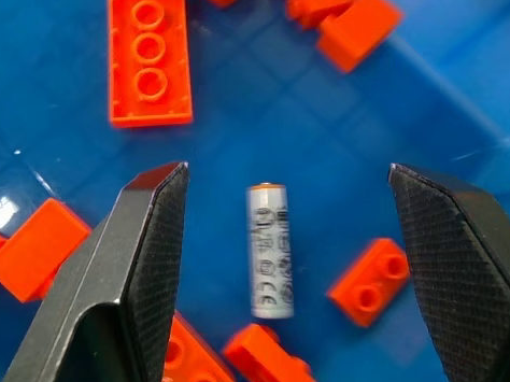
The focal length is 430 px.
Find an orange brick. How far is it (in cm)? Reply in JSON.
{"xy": [378, 274], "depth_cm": 15.2}
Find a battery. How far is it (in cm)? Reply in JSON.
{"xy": [268, 212], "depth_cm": 15.5}
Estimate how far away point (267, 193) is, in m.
0.157
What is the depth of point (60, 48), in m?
0.178
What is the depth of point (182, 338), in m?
0.139
